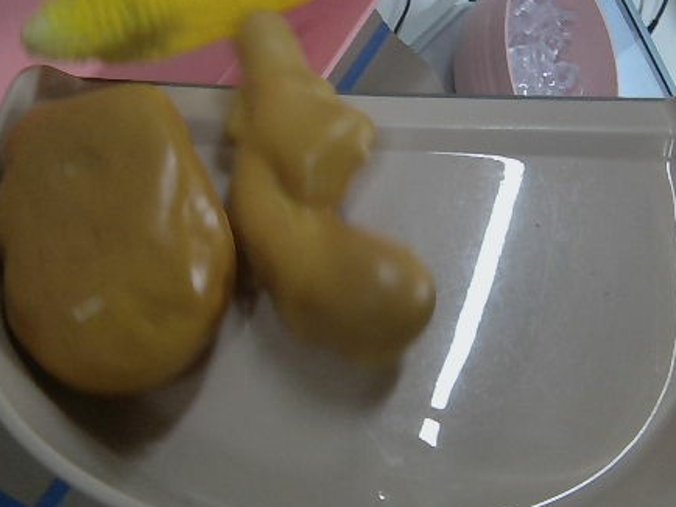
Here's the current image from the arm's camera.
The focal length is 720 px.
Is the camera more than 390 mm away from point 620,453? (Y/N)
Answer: N
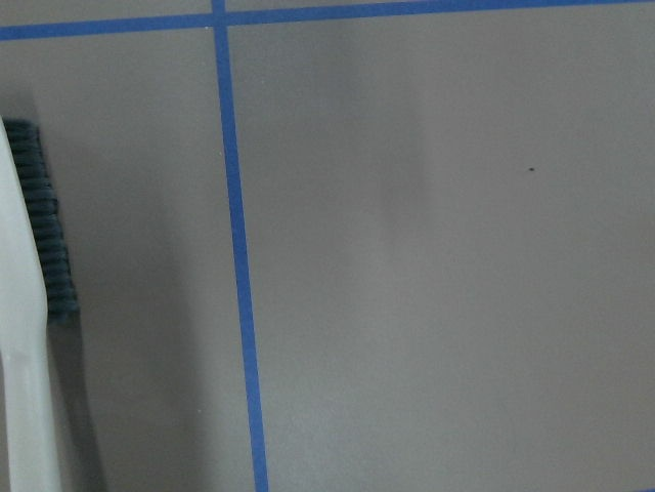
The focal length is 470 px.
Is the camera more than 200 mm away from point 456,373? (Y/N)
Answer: Y
